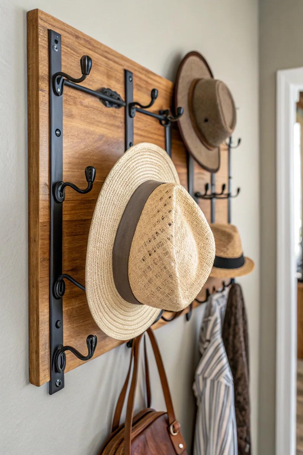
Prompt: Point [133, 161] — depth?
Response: 1.033 m

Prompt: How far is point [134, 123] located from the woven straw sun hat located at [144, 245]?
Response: 0.328 m

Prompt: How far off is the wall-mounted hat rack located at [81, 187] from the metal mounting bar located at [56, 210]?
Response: 0.085 m

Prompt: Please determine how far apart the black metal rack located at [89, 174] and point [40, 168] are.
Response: 0.083 m

